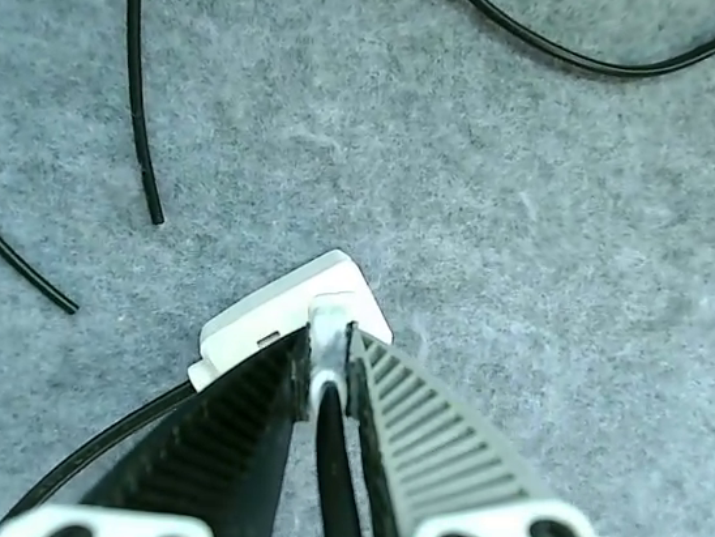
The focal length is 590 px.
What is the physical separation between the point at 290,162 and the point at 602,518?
0.148 meters

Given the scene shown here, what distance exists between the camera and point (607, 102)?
151mm

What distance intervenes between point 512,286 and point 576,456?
0.198ft

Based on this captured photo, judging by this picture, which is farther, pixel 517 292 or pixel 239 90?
pixel 517 292

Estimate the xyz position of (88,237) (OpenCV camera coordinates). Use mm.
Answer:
(-67, -8, 145)

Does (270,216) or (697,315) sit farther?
(697,315)

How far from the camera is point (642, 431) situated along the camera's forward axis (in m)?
0.182

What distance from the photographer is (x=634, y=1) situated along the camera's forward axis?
5.71 inches

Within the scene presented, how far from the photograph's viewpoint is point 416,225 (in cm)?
15.4

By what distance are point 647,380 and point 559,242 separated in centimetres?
5.3

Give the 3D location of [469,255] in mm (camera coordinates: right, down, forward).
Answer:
(30, -4, 159)

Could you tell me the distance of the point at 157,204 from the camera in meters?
0.143

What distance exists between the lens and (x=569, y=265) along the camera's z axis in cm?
16.3

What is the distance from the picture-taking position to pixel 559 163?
0.507 feet

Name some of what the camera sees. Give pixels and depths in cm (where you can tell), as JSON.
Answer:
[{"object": "white block", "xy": [260, 327], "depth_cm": 15.1}, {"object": "white plug", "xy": [333, 311]}]

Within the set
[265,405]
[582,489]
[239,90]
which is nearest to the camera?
[265,405]

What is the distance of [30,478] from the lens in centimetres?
16.2

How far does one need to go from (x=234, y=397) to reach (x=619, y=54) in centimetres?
12.3
